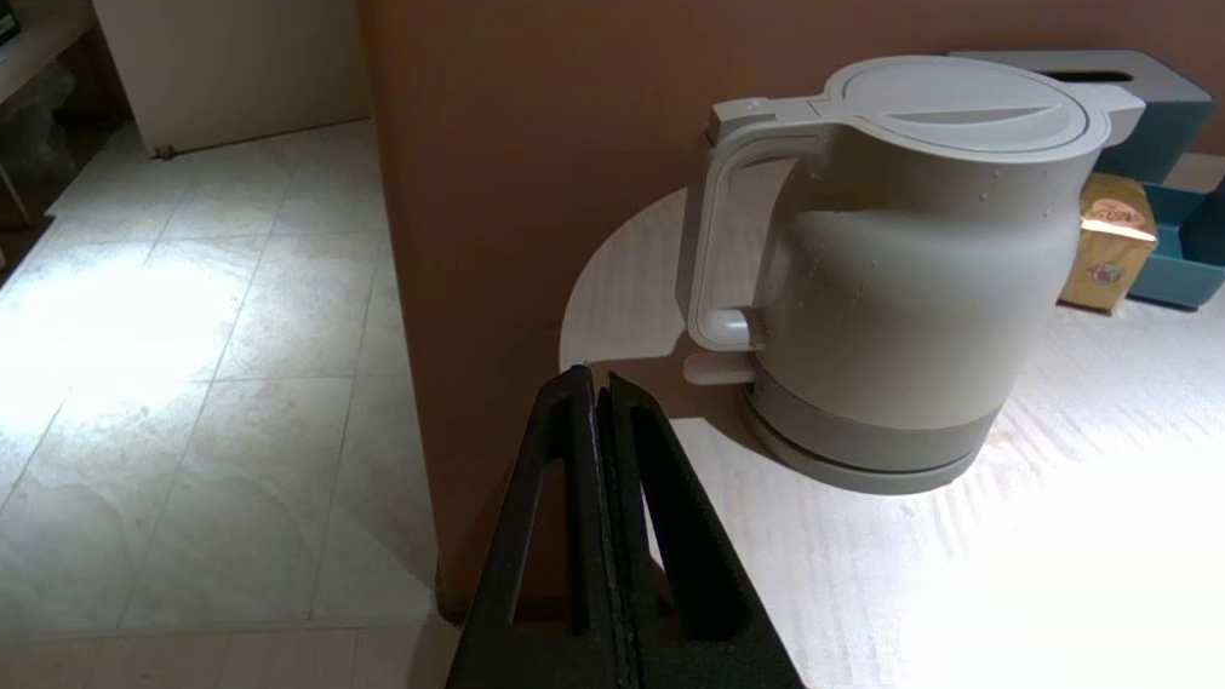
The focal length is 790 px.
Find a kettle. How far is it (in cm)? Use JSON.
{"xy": [919, 251], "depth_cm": 33.5}
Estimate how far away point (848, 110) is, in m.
0.334
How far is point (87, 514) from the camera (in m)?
1.338
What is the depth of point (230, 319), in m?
1.725
